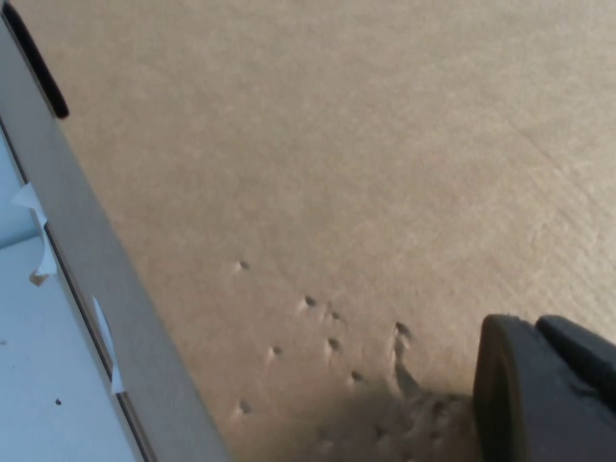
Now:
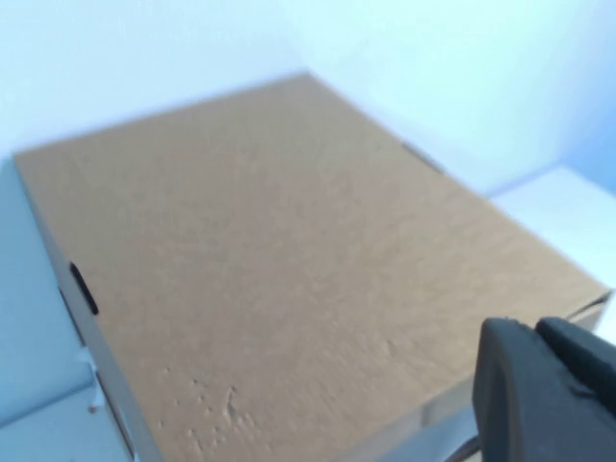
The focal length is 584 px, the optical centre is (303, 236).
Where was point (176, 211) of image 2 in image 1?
out of view
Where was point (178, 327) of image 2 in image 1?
[254, 167]
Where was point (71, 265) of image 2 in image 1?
[6, 8]
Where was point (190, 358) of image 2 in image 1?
[288, 238]
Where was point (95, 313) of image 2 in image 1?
[61, 115]
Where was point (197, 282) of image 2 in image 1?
[284, 77]
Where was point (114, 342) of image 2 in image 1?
[108, 184]
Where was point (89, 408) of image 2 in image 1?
[33, 277]
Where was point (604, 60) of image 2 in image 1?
out of view
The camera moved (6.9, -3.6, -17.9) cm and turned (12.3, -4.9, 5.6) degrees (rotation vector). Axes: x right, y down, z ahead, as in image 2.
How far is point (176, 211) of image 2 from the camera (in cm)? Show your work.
In image 1: out of view, so can't triangulate
Depth by eye ≈ 39.4 cm
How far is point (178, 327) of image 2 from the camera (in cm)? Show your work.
In image 1: (254, 167)
Lens distortion: small
With the camera's turn undone = (254, 167) rotated by (-12.3, 4.9, -5.6) degrees = (304, 295)
Shift in x = 304 − 178 = 126 px
Pixels from centre = 304 − 303 = 1 px
Depth = (focal length × move right − pixels from centre × move ahead) / shift = (584 × 6.9 − 1 × (-17.9)) / 126 = (4029.6 − (-17.9)) / 126 = 4047.5 / 126 = 32.1 cm
